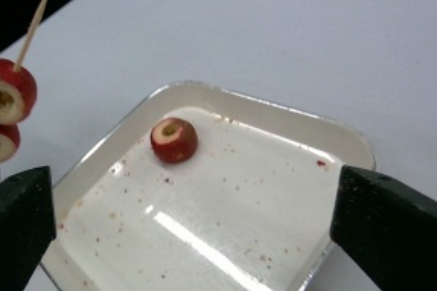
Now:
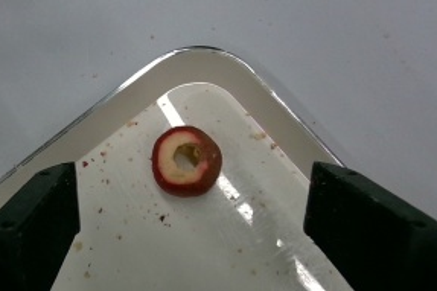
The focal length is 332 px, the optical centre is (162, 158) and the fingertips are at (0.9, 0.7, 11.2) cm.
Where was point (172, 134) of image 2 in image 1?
[160, 124]
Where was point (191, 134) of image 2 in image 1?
[170, 120]
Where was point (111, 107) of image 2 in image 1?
[124, 131]
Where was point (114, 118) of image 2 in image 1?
[128, 140]
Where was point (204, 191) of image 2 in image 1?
[190, 154]
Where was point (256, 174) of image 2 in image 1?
[223, 137]
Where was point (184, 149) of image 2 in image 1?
[168, 129]
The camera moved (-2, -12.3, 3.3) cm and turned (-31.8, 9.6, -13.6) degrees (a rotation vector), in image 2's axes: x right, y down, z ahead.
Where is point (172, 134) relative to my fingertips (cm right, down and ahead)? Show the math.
Match in image 1: (160, 124)
Lens distortion: small
Corrected for the turn = (160, 124) rotated by (31.8, -9.6, 13.6) degrees = (132, -106)
Parallax in y = -106 - 134 = -240 px
Pixels from centre = -106 - 158 = -264 px
Depth = (focal length × move down - pixels from centre × move ahead) / parallax = (332 × (-12.3) - (-264) × 3.3) / (-240) = (-4083.6 - (-871.2)) / (-240) = -3212.4 / (-240) = 13.4 cm
Right of the camera = (x - centre x) × depth / focal length = (172 - 162) × 13.4 / 332 = 0.4 cm
Down from the camera = (y - centre y) × depth / focal length = (134 - 158) × 13.4 / 332 = -1.0 cm
From the fingertips = (right, down, depth) - fingertips = (0.4, -1.0, 13.4) - (0.9, 0.7, 11.2) = (-0.5, -1.7, 2.2) cm
If I closed now, would that point be between the fingertips? no
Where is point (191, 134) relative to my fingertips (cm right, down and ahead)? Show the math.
Match in image 1: (170, 120)
Lens distortion: small
Corrected for the turn = (170, 120) rotated by (31.8, -9.6, 13.6) degrees = (145, -108)
Parallax in y = -108 - 134 = -242 px
Pixels from centre = -108 - 158 = -266 px
Depth = (focal length × move down - pixels from centre × move ahead) / parallax = (332 × (-12.3) - (-266) × 3.3) / (-242) = (-4083.6 - (-877.8)) / (-242) = -3205.8 / (-242) = 13.2 cm
Right of the camera = (x - centre x) × depth / focal length = (191 - 162) × 13.2 / 332 = 1.2 cm
Down from the camera = (y - centre y) × depth / focal length = (134 - 158) × 13.2 / 332 = -1.0 cm
From the fingertips = (right, down, depth) - fingertips = (1.2, -1.0, 13.2) - (0.9, 0.7, 11.2) = (0.3, -1.7, 2.0) cm
If I closed now, would that point be between the fingertips? no
